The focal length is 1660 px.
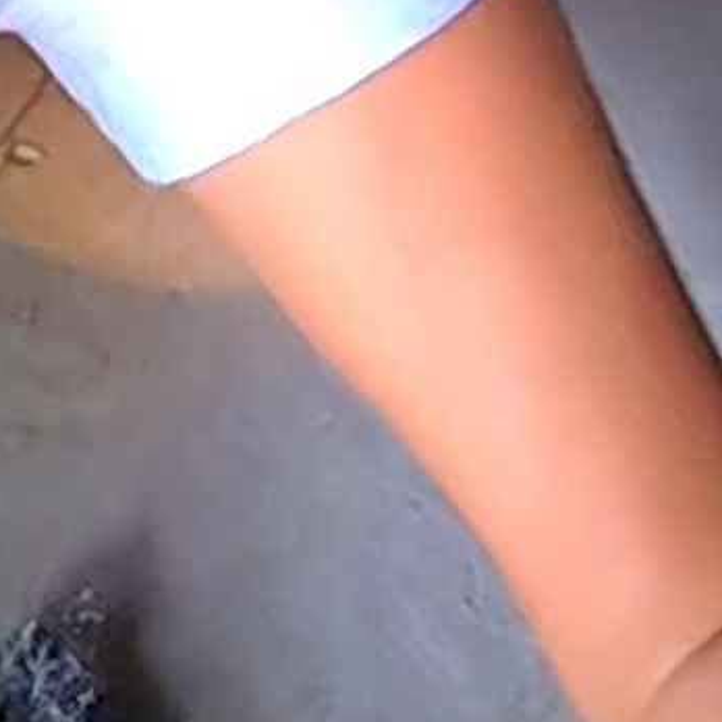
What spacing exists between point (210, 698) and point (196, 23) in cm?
25.6

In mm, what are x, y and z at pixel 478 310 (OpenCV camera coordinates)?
(21, -9, 300)

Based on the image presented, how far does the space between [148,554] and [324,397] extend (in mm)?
80

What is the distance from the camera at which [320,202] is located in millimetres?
306

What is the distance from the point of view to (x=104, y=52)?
302 millimetres

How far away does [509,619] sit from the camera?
0.517 meters

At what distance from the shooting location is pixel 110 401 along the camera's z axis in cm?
55.0

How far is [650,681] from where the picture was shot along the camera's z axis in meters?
0.283

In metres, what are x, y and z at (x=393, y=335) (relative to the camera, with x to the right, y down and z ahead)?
(0.006, -0.005, 0.307)

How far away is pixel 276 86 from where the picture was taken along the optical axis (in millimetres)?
295

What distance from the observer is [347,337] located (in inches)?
12.38

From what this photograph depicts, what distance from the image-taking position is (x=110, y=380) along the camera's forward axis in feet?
1.822

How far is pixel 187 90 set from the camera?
0.977 feet

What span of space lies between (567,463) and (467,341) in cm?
2.8

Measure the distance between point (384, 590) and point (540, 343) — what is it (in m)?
0.229

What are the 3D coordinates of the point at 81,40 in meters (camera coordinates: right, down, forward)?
(-0.051, -0.058, 0.304)
